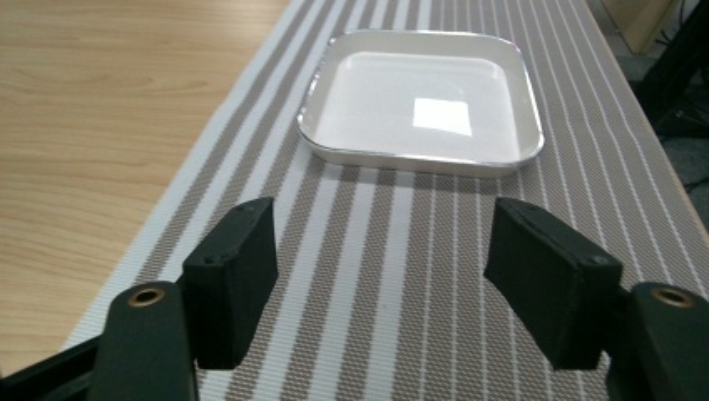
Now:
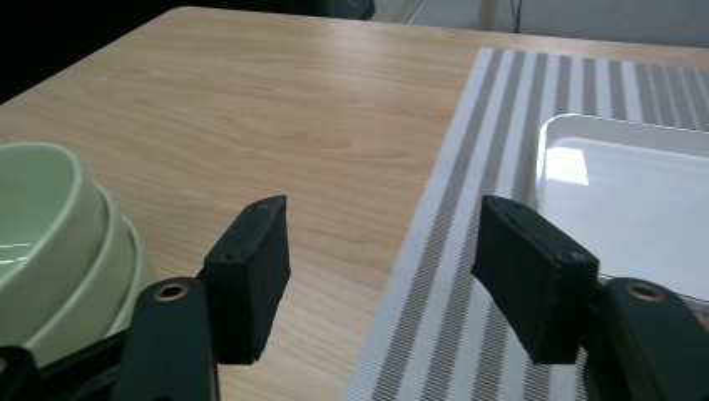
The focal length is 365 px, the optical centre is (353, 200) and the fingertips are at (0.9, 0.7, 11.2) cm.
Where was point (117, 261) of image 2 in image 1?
out of view
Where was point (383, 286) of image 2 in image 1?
[159, 198]
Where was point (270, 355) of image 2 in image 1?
[23, 276]
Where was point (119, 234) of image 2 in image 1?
out of view
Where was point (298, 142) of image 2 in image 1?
[96, 85]
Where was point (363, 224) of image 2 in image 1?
[150, 148]
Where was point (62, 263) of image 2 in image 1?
out of view
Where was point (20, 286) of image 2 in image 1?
out of view
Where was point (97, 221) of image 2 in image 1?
out of view
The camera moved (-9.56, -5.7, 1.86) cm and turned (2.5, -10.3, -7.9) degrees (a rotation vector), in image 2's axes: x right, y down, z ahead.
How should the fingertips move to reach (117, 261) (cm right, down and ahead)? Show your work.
Same point in image 1: out of view, so can't triangulate
Estimated depth ~ 15.8 cm
Right of the camera = (x - centre x) * depth / focal length = (117 - 353) * 15.8 / 365 = -10.2 cm
Down from the camera = (y - centre y) * depth / focal length = (261 - 200) * 15.8 / 365 = 2.6 cm
Offset = (right, down, depth) - fingertips = (-10.2, 2.6, 15.8) - (0.9, 0.7, 11.2) = (-11.1, 1.9, 4.6) cm
If I closed now, would that point be between the fingertips? no
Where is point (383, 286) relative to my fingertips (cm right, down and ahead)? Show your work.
Same point in image 1: (159, 198)
Lens distortion: small
Without the rotation = (159, 198) rotated by (-2.5, 10.3, 7.9) degrees = (237, 193)
Shift in x = 237 - 383 = -146 px
Pixels from centre = 237 - 353 = -116 px
Depth = (focal length * move right - pixels from centre * move ahead) / shift = (365 * (-9.56) - (-116) * 1.86) / (-146) = (-3489.4 - (-215.76)) / (-146) = -3273.64 / (-146) = 22.4 cm
Right of the camera = (x - centre x) * depth / focal length = (383 - 353) * 22.4 / 365 = 1.8 cm
Down from the camera = (y - centre y) * depth / focal length = (286 - 200) * 22.4 / 365 = 5.3 cm
Offset = (right, down, depth) - fingertips = (1.8, 5.3, 22.4) - (0.9, 0.7, 11.2) = (0.9, 4.6, 11.2) cm
If I closed now, would that point be between the fingertips? no
